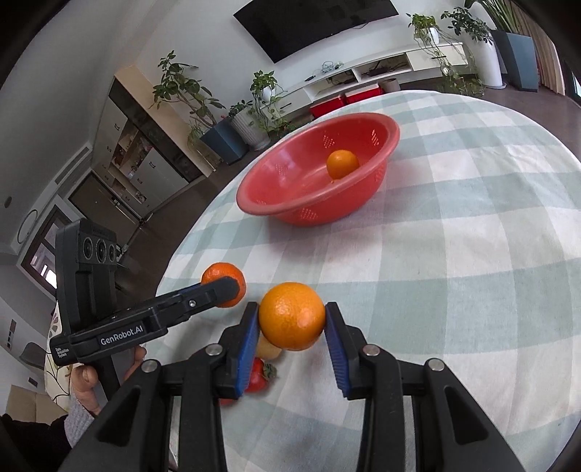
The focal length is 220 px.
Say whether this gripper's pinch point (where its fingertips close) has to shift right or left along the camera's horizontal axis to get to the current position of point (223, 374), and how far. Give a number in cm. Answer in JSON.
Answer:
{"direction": "left", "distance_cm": 2.5}

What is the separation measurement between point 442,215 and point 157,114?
3380mm

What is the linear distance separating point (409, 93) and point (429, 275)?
1.404 feet

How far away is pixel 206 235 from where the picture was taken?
1.229 ft

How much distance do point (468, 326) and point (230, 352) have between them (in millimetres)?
135

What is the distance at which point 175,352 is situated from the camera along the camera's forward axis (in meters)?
0.234

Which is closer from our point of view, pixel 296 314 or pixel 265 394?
pixel 296 314

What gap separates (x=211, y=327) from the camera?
229 millimetres

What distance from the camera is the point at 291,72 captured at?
1712mm

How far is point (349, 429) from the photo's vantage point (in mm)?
102

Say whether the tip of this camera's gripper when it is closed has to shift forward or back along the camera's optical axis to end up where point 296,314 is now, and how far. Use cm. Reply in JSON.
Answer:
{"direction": "back", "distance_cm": 2.8}

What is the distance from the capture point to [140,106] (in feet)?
6.924

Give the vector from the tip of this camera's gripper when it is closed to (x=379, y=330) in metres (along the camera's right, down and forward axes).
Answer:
(0.059, 0.016, 0.006)

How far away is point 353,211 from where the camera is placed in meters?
0.215

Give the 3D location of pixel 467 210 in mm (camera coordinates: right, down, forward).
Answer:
(148, -35, 141)

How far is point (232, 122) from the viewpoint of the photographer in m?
2.079

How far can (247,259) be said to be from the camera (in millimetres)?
269

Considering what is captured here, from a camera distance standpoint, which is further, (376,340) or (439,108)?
(439,108)

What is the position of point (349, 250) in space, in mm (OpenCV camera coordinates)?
(52, -2, 193)

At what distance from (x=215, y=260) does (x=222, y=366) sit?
0.829 ft

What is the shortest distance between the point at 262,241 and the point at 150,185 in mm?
4504

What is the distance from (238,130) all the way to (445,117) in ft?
7.885

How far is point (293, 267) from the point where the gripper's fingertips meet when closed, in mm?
92

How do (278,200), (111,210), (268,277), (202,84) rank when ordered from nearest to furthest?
(268,277) < (278,200) < (202,84) < (111,210)

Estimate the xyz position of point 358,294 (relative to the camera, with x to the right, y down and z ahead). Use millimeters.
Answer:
(51, 32, 161)

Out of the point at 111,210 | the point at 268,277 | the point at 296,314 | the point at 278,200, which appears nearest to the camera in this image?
the point at 296,314
